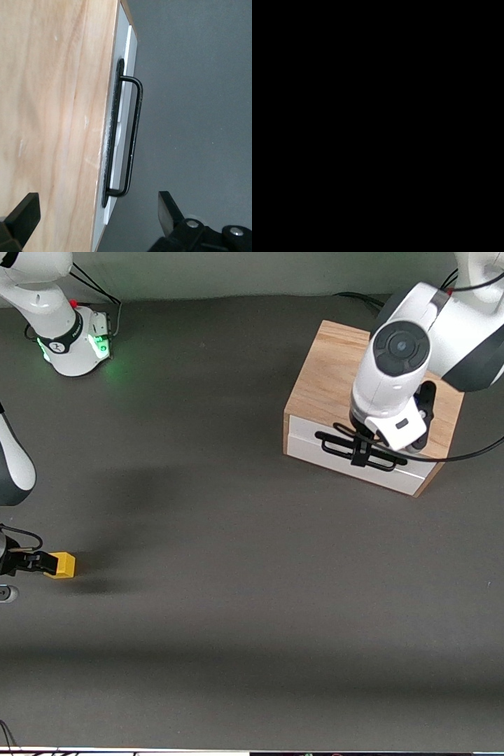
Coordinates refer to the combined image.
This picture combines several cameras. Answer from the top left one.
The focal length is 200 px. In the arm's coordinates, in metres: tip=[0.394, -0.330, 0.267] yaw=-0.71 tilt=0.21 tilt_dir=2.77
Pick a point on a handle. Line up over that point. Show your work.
Handle: at (131, 136)
Going straight down, the gripper lands at: (133, 137)
Gap right in the picture ≈ 0.015 m
Gap up in the picture ≈ 0.034 m
Picture right, in the arm's axes = (cos(yaw), sin(yaw)) = (cos(-0.71), sin(-0.71)) = (0.758, -0.652)
Picture up, in the arm's axes = (-sin(yaw), cos(yaw)) = (0.652, 0.758)
Move = gap right · picture right + gap up · picture up = 0.015 · (0.758, -0.652) + 0.034 · (0.652, 0.758) = (0.034, 0.016) m
New position = tip + move = (0.394, -0.330) + (0.034, 0.016) = (0.428, -0.314) m
Distance to move = √(0.034² + 0.016²) = 0.038 m
Lined up before the move (within 0.02 m)? 0.038 ≥ 0.02, so no
